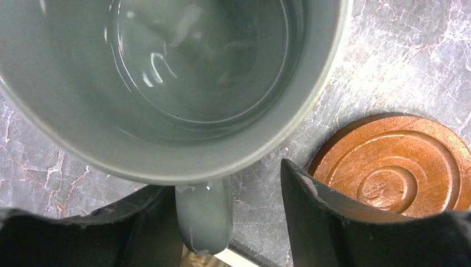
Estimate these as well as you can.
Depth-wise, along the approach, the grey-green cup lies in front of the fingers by twenty millimetres.
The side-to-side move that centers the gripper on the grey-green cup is thirty-four millimetres to the left.
